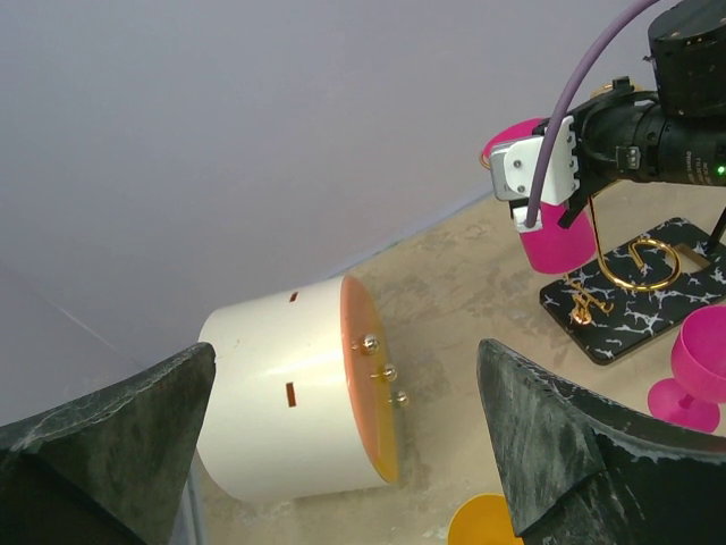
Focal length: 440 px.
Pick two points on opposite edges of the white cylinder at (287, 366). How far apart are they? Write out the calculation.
Real size ≈ 21.5 cm
Endpoints: (278, 293), (304, 495)
Apparent size = √((304 - 278)² + (495 - 293)²) = 204 px
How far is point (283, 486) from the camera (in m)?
0.450
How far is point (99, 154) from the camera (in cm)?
53.9
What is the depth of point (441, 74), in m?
0.659
